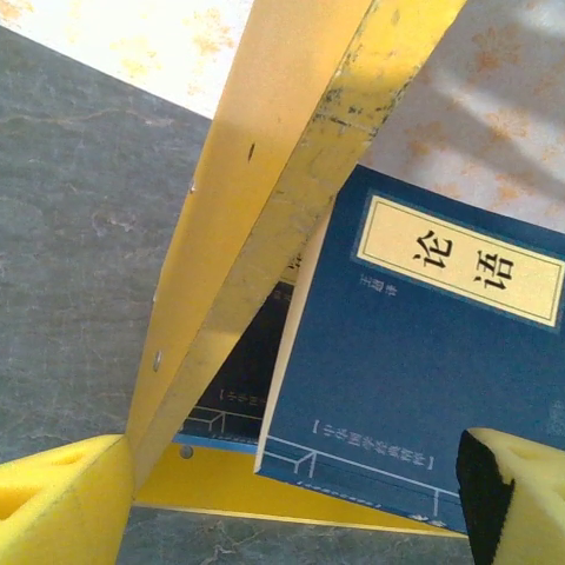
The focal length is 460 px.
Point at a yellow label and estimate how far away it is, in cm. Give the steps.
Pixel: (498, 273)
Edges: (364, 226), (561, 295)
Apparent size = √((561 - 364)² + (295 - 226)²) = 209 px
True size ≈ 9.1 cm
Depth = focal length · true size / apparent size = 460 · 9.1 / 209 = 20.0 cm
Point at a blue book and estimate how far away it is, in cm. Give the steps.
Pixel: (445, 317)
Edges: (442, 525), (530, 224)
Apparent size = √((530 - 442)² + (525 - 224)²) = 314 px
True size ≈ 13.0 cm
Depth = focal length · true size / apparent size = 460 · 13.0 / 314 = 19.0 cm
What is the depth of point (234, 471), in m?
0.34
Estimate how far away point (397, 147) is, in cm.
59.0
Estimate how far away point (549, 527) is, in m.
0.06
